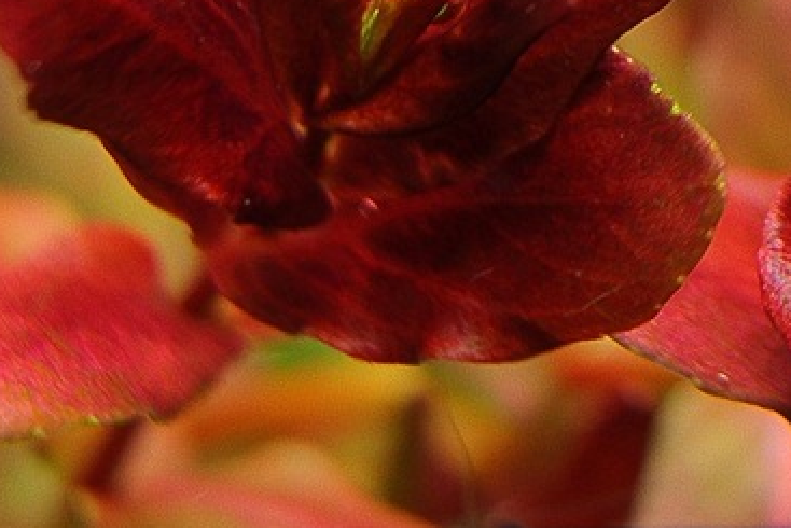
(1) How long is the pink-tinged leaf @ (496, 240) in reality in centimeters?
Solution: 2.3 cm.
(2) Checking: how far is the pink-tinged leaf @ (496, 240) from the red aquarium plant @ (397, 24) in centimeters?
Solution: 1.2 cm.
